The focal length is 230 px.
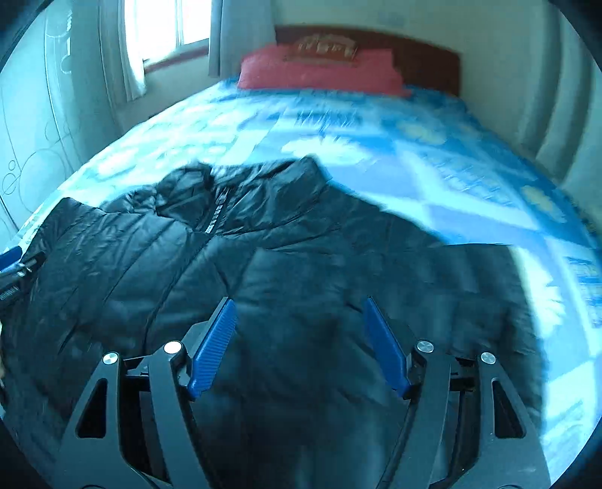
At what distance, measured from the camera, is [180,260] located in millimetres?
162

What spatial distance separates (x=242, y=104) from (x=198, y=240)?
630 mm

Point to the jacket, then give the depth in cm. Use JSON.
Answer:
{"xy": [301, 263], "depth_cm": 16.2}

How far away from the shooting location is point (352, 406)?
0.314ft

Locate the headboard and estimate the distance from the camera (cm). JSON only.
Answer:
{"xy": [428, 62], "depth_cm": 88.3}

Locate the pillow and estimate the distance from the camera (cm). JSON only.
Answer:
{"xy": [319, 73], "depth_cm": 79.6}

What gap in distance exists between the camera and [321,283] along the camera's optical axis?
151 millimetres

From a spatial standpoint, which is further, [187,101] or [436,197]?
[187,101]

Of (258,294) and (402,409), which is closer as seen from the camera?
(402,409)

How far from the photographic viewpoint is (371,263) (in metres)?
0.161

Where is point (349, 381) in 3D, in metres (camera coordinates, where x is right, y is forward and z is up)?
(0.025, 0.106, -0.073)

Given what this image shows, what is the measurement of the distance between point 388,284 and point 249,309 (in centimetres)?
9.2

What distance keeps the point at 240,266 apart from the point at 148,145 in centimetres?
48.5

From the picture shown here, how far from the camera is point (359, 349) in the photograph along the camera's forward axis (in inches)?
4.65

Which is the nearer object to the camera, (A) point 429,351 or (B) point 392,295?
(A) point 429,351

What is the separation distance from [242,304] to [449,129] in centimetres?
68.6

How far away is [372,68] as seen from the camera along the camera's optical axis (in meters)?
0.792

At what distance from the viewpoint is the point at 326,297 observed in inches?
5.64

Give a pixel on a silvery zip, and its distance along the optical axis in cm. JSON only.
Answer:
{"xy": [218, 211], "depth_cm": 20.3}

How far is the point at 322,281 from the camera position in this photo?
0.152 meters

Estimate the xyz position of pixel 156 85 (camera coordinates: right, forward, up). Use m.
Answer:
(-1.127, 1.223, 1.224)
